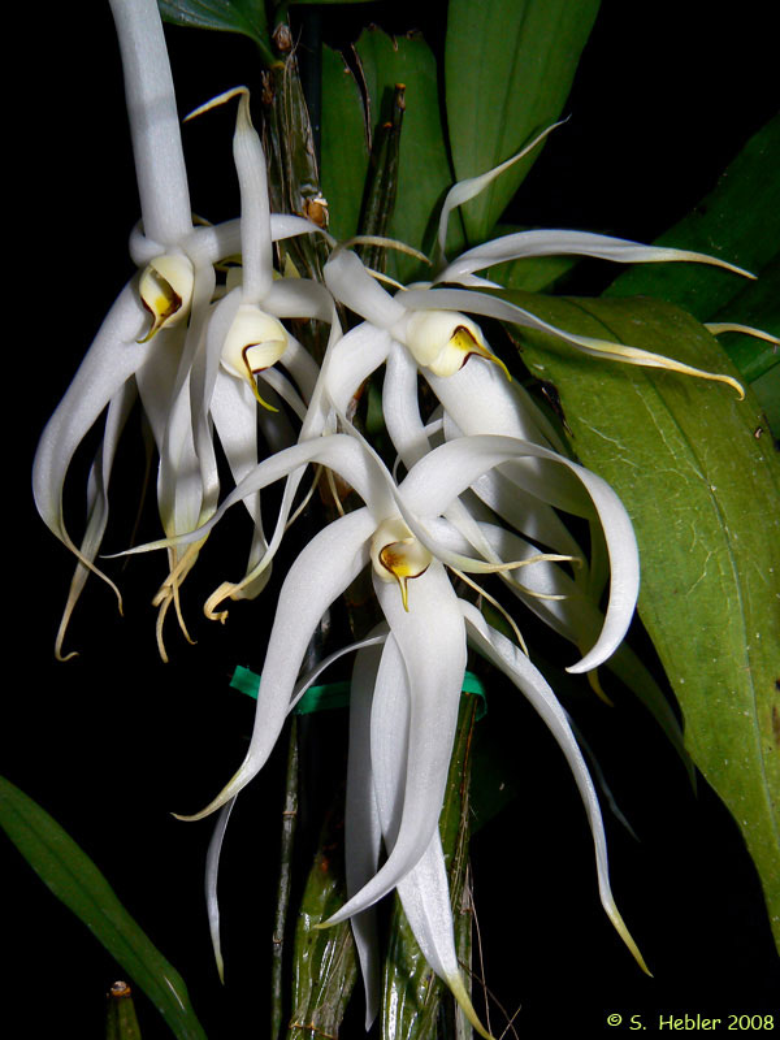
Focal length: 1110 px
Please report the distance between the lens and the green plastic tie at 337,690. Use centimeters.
21.5
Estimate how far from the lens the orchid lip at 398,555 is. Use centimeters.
18.6
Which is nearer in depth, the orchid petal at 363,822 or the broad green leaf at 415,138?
orchid petal
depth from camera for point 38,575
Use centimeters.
35.0
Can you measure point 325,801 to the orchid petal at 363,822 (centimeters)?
2.4
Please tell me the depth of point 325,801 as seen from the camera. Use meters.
0.227
